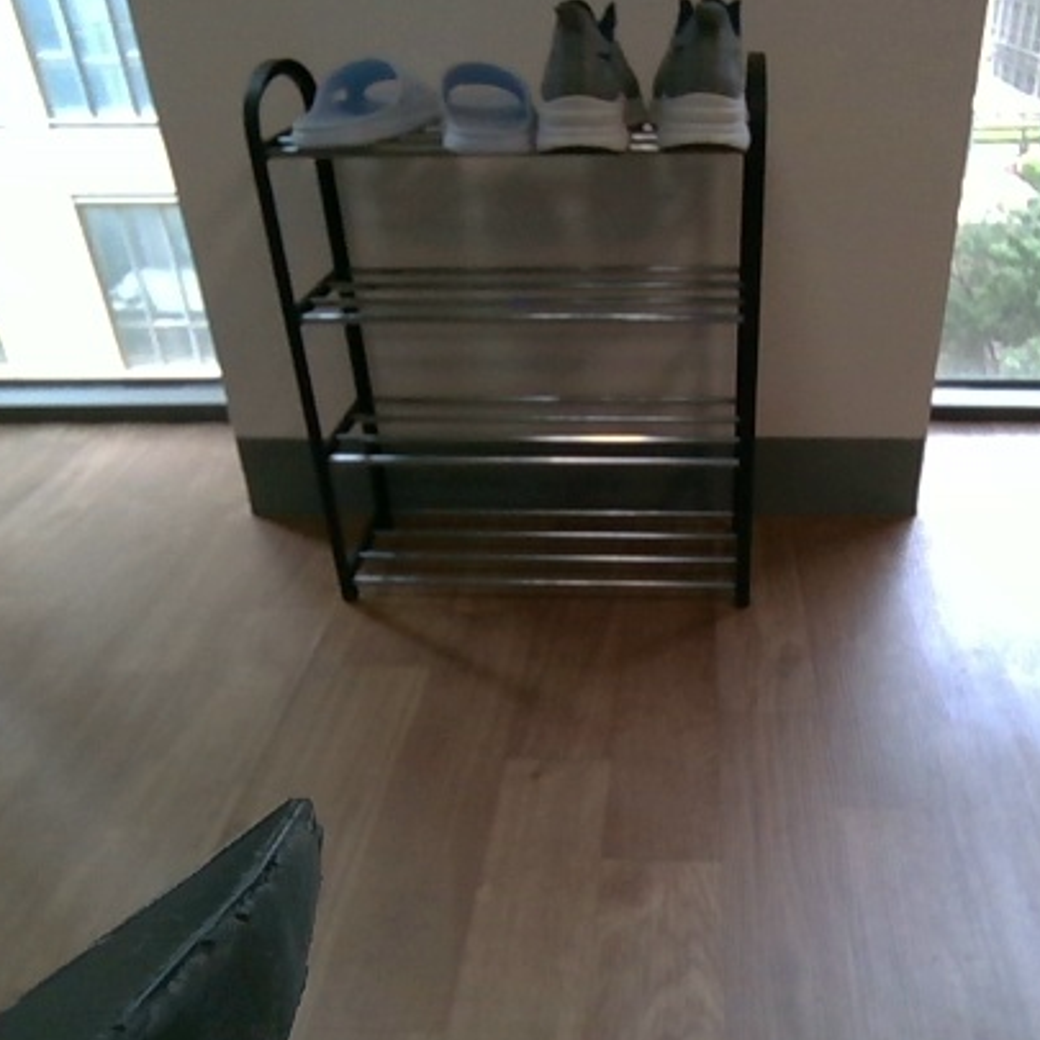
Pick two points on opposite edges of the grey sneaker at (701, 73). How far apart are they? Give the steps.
True span ≈ 8.3 cm
Edges: (658, 73), (743, 73)
Span in pixels = 743 - 658 = 85 px
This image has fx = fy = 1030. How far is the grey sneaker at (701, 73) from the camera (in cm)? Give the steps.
Distance = focal length * true span / span in pixels = 1030 * 8.3 / 85 = 100.6 cm
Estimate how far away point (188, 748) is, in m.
1.022
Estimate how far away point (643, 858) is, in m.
0.905
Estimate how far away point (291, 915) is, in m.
0.090
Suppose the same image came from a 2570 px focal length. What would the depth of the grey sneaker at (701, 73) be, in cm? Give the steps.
Distance = focal length * true span / span in pixels = 2570 * 8.3 / 85 = 251.0 cm
